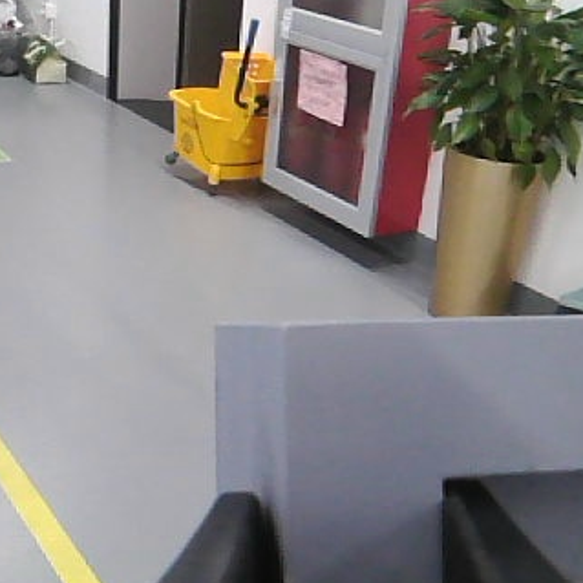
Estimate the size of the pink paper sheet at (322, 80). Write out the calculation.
Real size ~ 20.9 cm
Edges: (320, 118), (324, 58)
Apparent size = sqrt((324 - 320)**2 + (118 - 58)**2) = 60 px
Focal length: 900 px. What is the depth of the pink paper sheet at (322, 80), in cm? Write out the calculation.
Distance from the camera = focal length * real size / apparent size = 900 * 20.9 / 60 = 313.5 cm
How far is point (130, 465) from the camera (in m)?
1.92
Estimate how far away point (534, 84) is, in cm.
246.2
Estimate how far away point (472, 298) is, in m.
2.80
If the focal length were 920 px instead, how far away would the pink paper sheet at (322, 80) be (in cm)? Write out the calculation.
Distance from the camera = focal length * real size / apparent size = 920 * 20.9 / 60 = 320.5 cm
